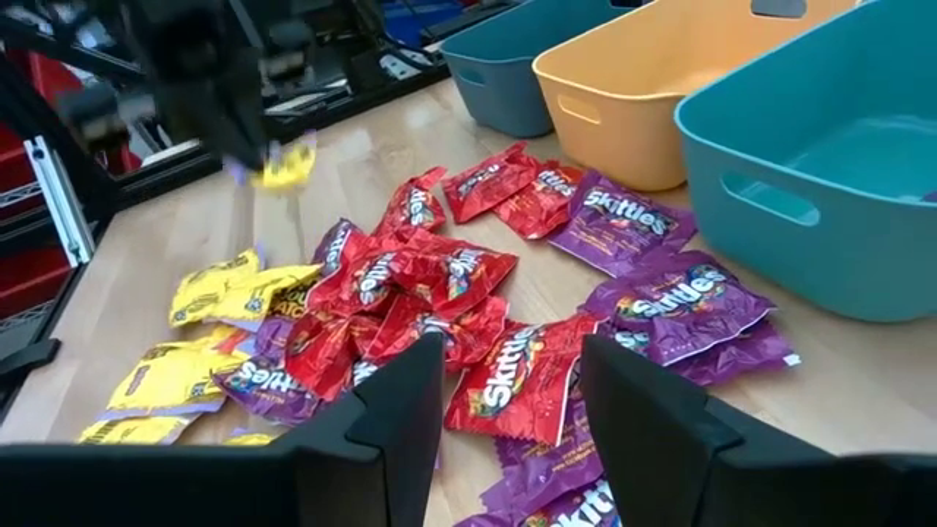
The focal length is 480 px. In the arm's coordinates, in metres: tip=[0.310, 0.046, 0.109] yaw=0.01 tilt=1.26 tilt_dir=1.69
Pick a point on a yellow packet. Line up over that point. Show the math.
Yellow packet: pixel (141, 431)
Going straight down, the gripper lands: below the image
Offset right in the image: about -0.242 m
Offset up in the image: about 0.074 m
Image right, in the arm's axes = (cos(yaw), sin(yaw)) = (cos(0.01), sin(0.01)) = (1.000, 0.010)
Image up, in the arm's axes = (-sin(yaw), cos(yaw)) = (-0.010, 1.000)
Move = offset right * image right + offset up * image up = -0.242 * (1.000, 0.010) + 0.074 * (-0.010, 1.000) = (-0.243, 0.072) m
Goal = tip + move = (0.310, 0.046) + (-0.243, 0.072) = (0.067, 0.118) m
Length of the move = sqrt((-0.243)^2 + 0.072^2) = 0.253 m
Already lined up (within 0.02 m)? 0.253 >= 0.02, so no
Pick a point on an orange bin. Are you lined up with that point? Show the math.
Orange bin: pixel (617, 75)
Going straight down, the gripper lands: below the image
Offset right in the image: about 0.090 m
Offset up in the image: about 0.346 m
Image right, in the arm's axes = (cos(yaw), sin(yaw)) = (cos(0.01), sin(0.01)) = (1.000, 0.010)
Image up, in the arm's axes = (-sin(yaw), cos(yaw)) = (-0.010, 1.000)
Move = offset right * image right + offset up * image up = 0.090 * (1.000, 0.010) + 0.346 * (-0.010, 1.000) = (0.087, 0.347) m
Goal = tip + move = (0.310, 0.046) + (0.087, 0.347) = (0.397, 0.393) m
Length of the move = sqrt(0.087^2 + 0.347^2) = 0.358 m
Lined up (within 0.02 m)? 0.358 >= 0.02, so no
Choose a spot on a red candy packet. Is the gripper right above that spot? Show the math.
Red candy packet: pixel (476, 189)
Going straight down, the gripper lands: below the image
Offset right in the image: about -0.042 m
Offset up in the image: about 0.253 m
Image right, in the arm's axes = (cos(yaw), sin(yaw)) = (cos(0.01), sin(0.01)) = (1.000, 0.010)
Image up, in the arm's axes = (-sin(yaw), cos(yaw)) = (-0.010, 1.000)
Move = offset right * image right + offset up * image up = -0.042 * (1.000, 0.010) + 0.253 * (-0.010, 1.000) = (-0.045, 0.253) m
Goal = tip + move = (0.310, 0.046) + (-0.045, 0.253) = (0.265, 0.299) m
Length of the move = sqrt((-0.045)^2 + 0.253^2) = 0.257 m
Lined up (within 0.02 m)? 0.257 >= 0.02, so no
